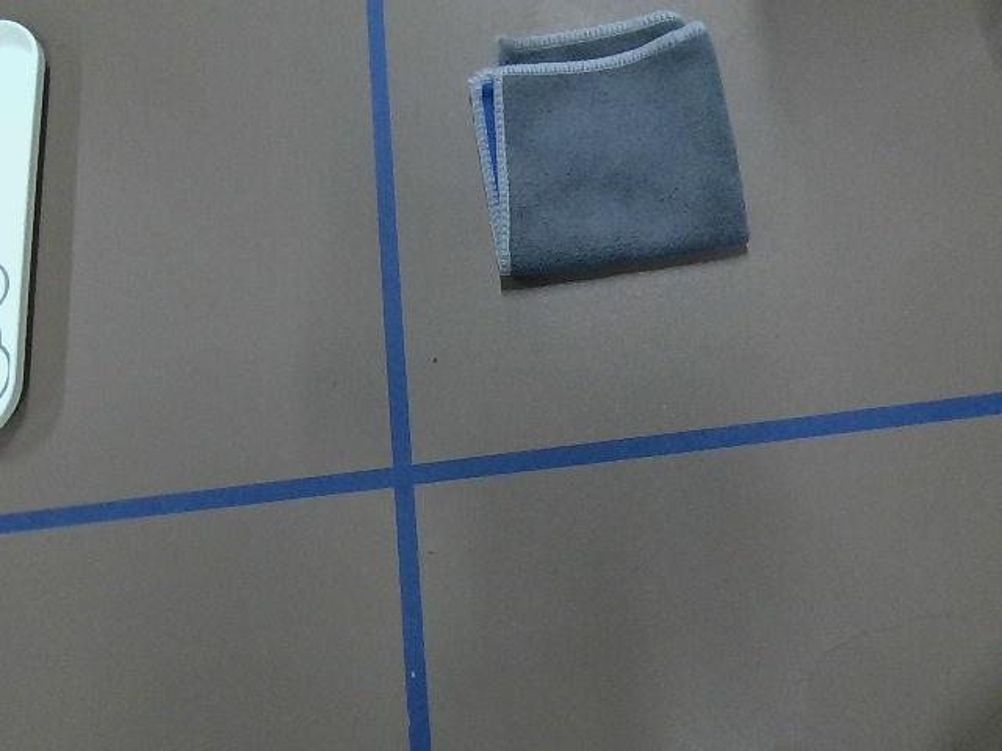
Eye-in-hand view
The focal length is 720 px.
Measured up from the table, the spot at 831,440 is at 0 cm.
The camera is 35 cm above the table.
